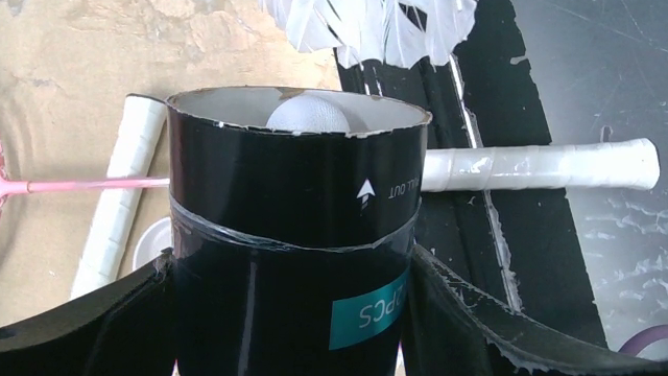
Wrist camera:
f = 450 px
If you want to line up with the racket handle at [601, 165], is it a left or a right move?

right

How far past the fingertips, in the pointing direction, is the racket handle at [601, 165] in cm? Number only.

10.0

What's the depth to the black tube at [293, 205] in cm? Number only.

9.1

